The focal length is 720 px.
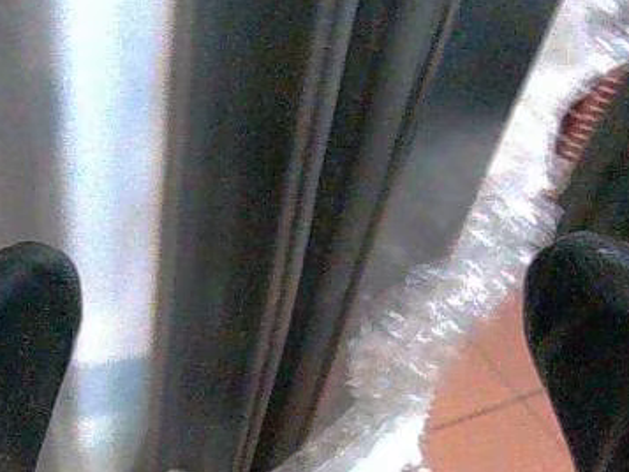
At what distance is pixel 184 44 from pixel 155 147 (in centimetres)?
2.0

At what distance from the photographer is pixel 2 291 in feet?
0.25

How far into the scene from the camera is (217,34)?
12.1cm

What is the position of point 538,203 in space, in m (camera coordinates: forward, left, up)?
(0.193, -0.058, 0.009)

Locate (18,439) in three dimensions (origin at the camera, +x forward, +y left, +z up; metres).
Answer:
(0.079, 0.034, -0.023)

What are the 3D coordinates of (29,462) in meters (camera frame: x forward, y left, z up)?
(0.084, 0.035, -0.028)

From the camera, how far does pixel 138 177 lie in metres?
0.13

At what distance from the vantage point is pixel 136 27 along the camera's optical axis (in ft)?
0.38

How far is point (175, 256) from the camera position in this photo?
0.491 ft

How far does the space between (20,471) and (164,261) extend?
72 millimetres

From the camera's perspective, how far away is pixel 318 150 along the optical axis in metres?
0.14

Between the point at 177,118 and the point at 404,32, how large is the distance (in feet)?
0.14

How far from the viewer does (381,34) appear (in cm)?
12.8

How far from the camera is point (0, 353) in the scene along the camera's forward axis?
73 millimetres

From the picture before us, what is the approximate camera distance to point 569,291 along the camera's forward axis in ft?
0.30
